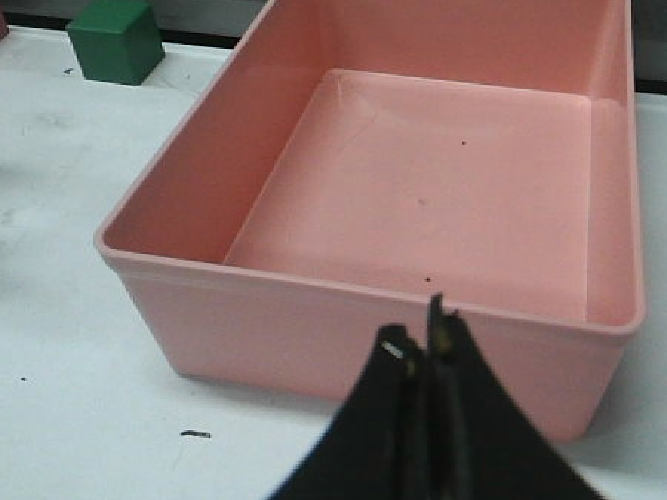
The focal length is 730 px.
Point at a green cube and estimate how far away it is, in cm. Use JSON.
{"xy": [116, 40], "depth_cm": 56.6}
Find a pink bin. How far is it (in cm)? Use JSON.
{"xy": [412, 132], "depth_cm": 54.0}
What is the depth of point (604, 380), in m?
0.32
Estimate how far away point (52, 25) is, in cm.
66.8
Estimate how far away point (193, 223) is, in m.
0.41
